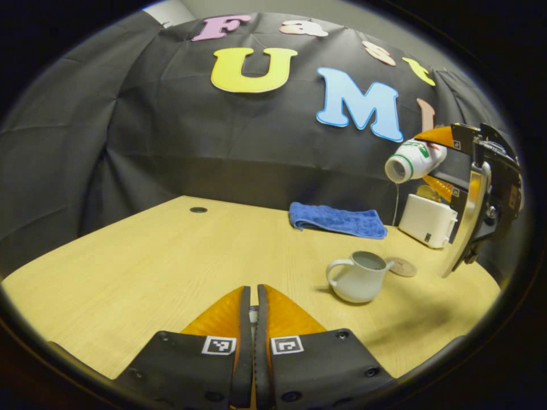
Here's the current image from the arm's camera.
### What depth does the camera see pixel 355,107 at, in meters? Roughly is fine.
Pixel 355,107 sits about 0.58 m away.

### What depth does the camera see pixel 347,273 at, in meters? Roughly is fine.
Pixel 347,273 sits about 0.24 m away.

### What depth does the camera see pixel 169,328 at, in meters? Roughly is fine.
Pixel 169,328 sits about 0.13 m away.

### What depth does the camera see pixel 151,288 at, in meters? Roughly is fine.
Pixel 151,288 sits about 0.18 m away.

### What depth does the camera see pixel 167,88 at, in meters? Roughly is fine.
Pixel 167,88 sits about 0.51 m away.

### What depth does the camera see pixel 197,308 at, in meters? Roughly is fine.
Pixel 197,308 sits about 0.18 m away.

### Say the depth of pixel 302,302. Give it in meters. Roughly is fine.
The depth is 0.23 m.

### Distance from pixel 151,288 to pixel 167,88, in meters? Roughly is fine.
Looks like 0.82 m.

